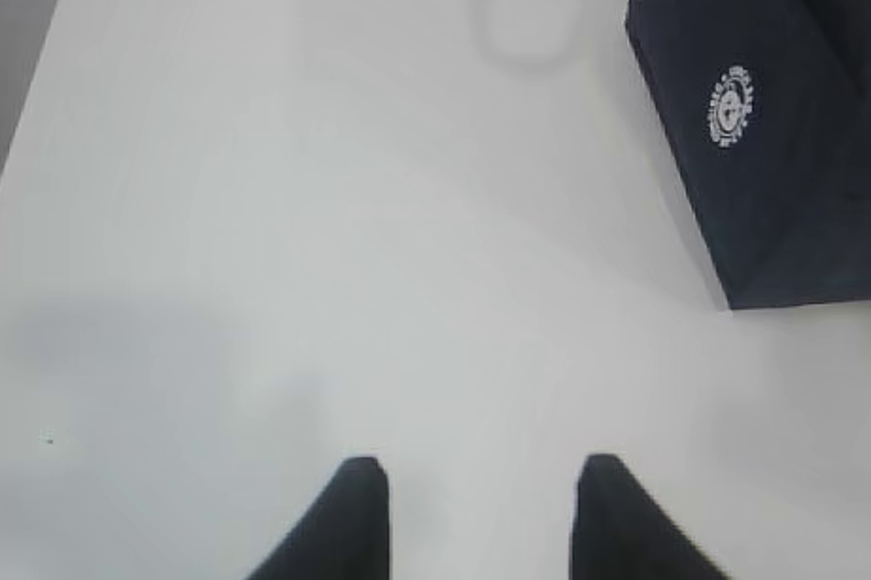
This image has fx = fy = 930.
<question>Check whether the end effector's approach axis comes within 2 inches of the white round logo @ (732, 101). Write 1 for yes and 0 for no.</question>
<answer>0</answer>
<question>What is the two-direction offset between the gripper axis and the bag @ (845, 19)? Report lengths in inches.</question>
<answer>5.0 inches to the right, 1.6 inches up</answer>
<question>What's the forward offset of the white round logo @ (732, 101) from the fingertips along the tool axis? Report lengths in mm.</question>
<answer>294 millimetres</answer>
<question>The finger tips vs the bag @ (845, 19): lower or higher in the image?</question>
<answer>lower</answer>
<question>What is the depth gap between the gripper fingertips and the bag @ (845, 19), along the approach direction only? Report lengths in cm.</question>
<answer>22.9 centimetres</answer>
